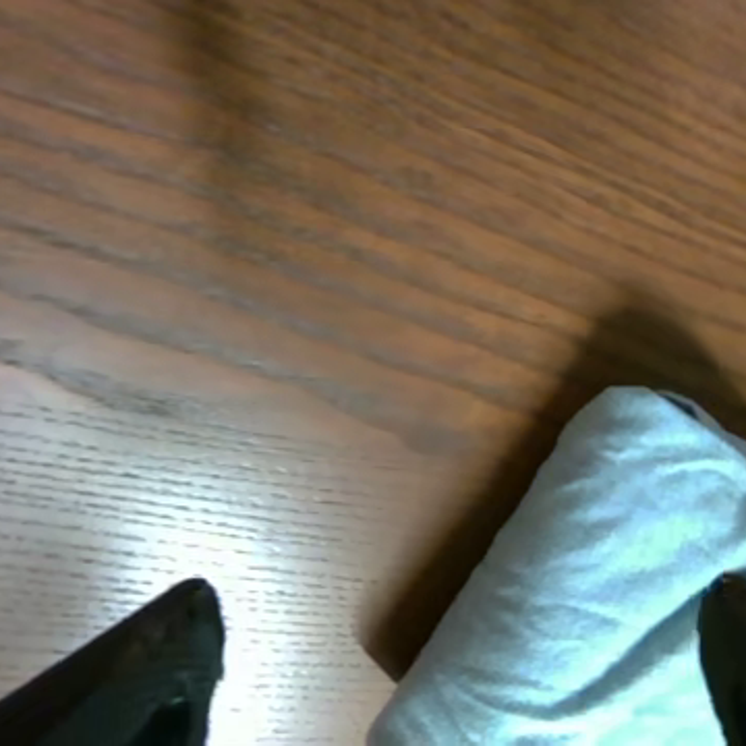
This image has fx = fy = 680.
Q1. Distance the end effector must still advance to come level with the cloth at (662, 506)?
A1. 9.1 cm.

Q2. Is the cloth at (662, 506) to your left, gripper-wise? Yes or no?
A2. No.

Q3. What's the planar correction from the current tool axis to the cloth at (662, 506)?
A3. Right by 5.9 cm; down by 5.1 cm.

